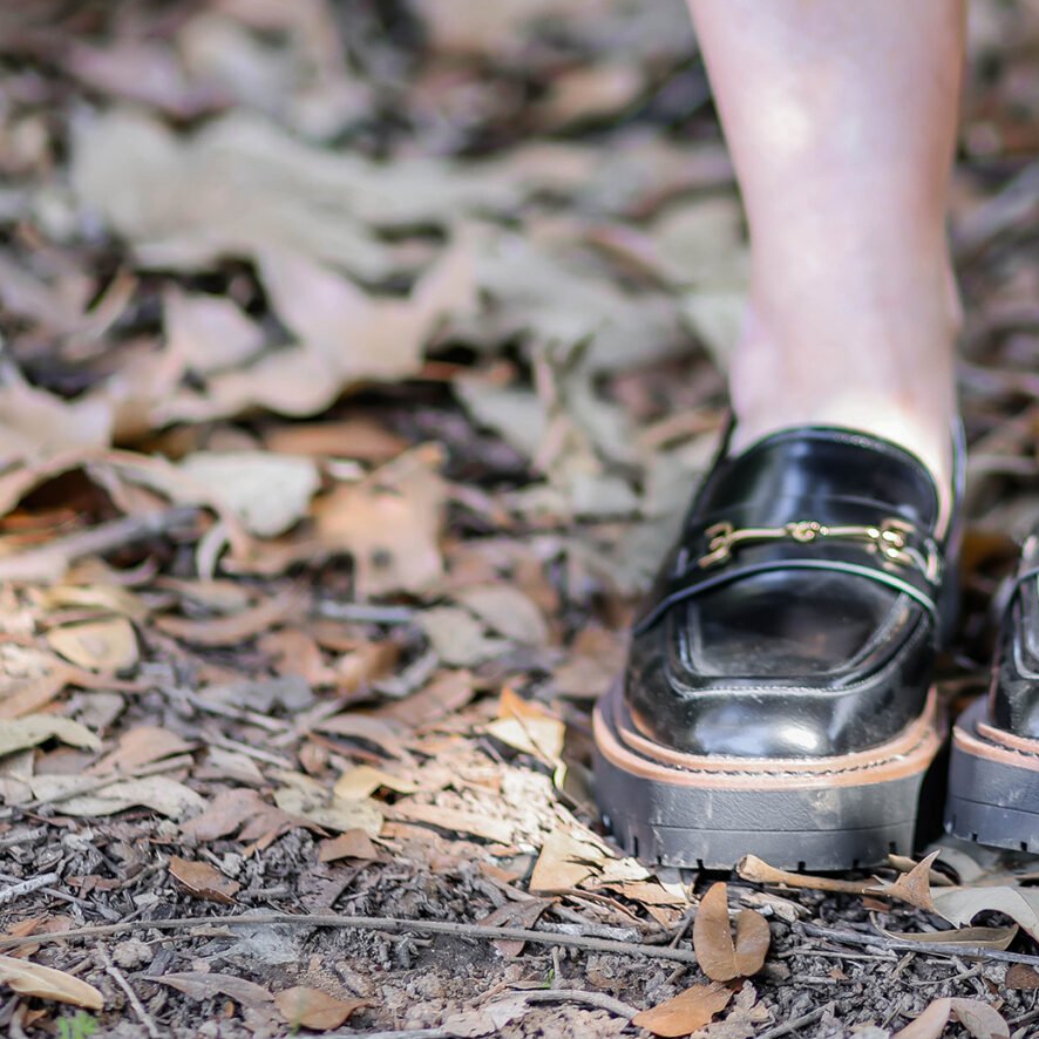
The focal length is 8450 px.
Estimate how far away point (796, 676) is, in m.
2.32
